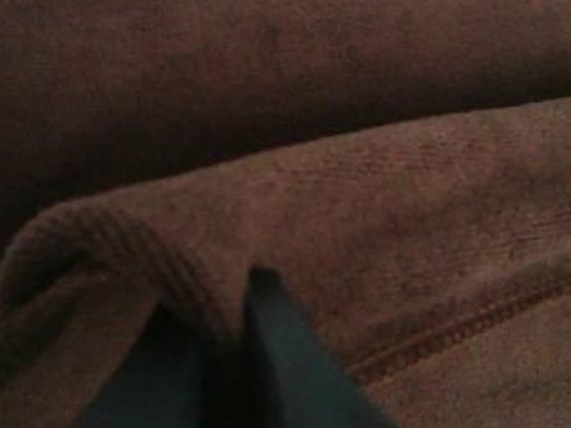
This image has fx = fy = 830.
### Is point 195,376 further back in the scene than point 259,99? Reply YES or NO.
NO

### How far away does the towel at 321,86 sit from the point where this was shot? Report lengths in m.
0.216 meters

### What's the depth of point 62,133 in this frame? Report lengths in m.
0.174 meters

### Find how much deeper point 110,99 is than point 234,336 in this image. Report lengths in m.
0.082 meters

